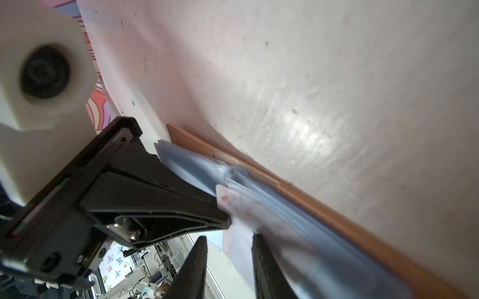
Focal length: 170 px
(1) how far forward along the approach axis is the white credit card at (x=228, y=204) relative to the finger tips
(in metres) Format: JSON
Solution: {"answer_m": 0.015}
